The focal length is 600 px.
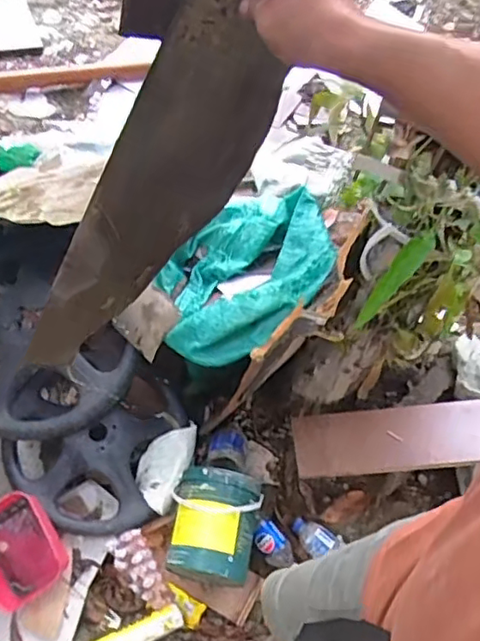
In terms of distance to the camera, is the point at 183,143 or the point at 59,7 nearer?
the point at 183,143

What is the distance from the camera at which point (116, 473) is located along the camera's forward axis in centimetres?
124.3

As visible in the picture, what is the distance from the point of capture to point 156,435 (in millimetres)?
1328

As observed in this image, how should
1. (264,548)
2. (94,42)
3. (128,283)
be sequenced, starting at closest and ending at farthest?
(128,283) → (264,548) → (94,42)

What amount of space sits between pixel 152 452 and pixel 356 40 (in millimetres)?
1017

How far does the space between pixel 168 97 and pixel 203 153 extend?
8.5 centimetres

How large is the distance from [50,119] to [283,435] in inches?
51.31

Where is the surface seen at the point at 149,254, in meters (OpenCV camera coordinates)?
(-0.119, -0.084, 0.770)

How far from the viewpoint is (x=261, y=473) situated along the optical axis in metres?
1.39

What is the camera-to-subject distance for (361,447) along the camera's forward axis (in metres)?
1.29

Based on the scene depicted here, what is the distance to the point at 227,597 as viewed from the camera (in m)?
1.25

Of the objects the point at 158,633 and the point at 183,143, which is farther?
the point at 158,633

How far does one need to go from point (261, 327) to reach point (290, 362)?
22.9 cm

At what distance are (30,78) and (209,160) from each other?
1658 mm

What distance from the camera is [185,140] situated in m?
0.66

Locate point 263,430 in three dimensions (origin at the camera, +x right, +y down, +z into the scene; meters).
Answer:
(0.053, 0.266, 1.441)

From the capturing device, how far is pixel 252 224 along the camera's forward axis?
131.1 centimetres

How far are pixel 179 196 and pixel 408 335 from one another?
1.951 ft

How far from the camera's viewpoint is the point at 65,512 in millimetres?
1248

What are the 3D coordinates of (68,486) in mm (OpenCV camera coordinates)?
(-382, 370, 1269)

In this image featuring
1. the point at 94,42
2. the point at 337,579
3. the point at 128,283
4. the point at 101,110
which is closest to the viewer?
the point at 337,579

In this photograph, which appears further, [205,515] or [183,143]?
[205,515]

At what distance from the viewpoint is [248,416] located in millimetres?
1435
